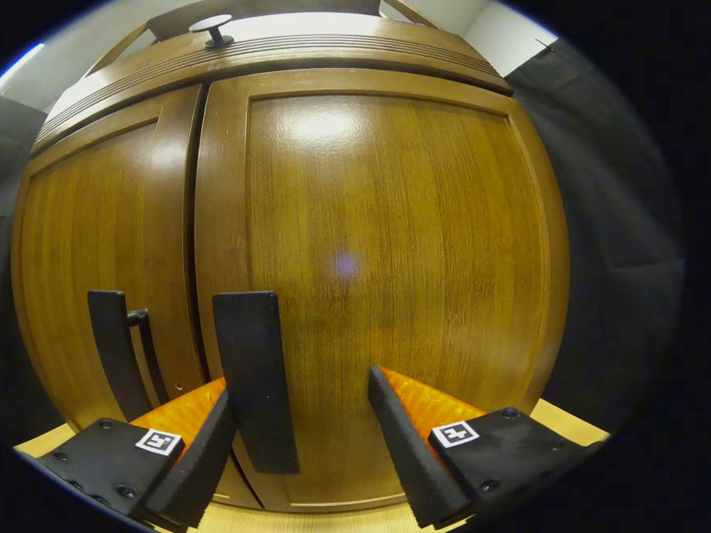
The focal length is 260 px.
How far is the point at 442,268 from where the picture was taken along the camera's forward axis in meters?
0.149

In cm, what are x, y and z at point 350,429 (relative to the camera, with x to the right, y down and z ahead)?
(0.4, 12.5, 14.3)

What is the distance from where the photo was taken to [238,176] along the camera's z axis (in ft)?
0.430

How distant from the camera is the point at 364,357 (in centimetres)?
14.4

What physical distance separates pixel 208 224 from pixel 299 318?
82mm

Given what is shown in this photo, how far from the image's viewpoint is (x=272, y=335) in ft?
0.341

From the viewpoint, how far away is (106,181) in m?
0.113

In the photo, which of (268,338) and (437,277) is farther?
(437,277)

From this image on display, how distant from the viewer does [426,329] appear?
5.84 inches

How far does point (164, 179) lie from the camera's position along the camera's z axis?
0.398 feet

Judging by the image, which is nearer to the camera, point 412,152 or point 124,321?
point 124,321

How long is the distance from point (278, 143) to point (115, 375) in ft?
0.612

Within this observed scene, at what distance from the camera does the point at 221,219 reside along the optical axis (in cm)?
13.0

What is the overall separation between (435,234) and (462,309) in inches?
2.17

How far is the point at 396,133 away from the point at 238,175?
0.343ft

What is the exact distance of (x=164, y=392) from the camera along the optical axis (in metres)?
0.118

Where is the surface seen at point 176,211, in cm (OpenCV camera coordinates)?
(-10.5, -3.8, 12.4)

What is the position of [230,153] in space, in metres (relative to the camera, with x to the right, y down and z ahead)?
(-0.073, -0.080, 0.130)

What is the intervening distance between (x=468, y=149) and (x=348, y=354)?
0.173 m

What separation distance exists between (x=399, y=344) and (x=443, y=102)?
0.646ft
